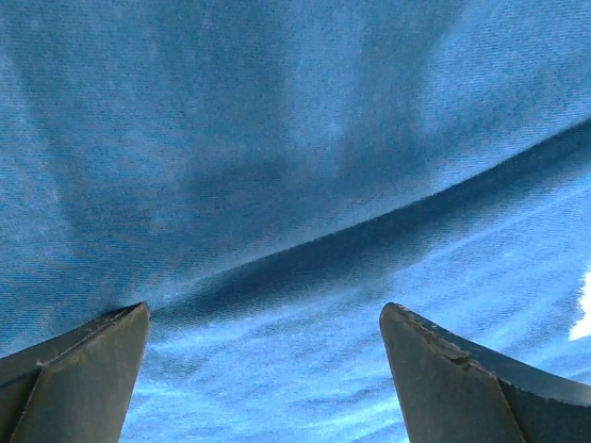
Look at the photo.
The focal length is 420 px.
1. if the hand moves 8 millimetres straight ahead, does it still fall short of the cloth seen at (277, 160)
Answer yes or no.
yes
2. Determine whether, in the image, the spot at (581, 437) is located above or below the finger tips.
below
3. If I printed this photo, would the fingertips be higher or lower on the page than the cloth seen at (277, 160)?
lower
